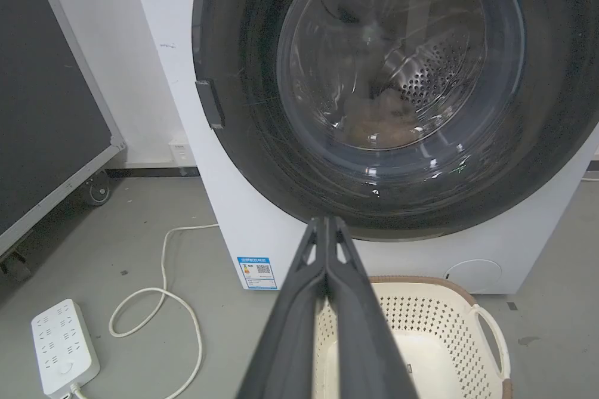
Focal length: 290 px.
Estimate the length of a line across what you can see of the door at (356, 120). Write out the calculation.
Real span ≈ 47.6 cm
Opposite edges: (208, 120), (596, 120)
Span in the image = 596 - 208 = 388 px
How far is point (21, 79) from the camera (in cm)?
71.8
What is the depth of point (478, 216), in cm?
43.3
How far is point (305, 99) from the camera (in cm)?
41.9
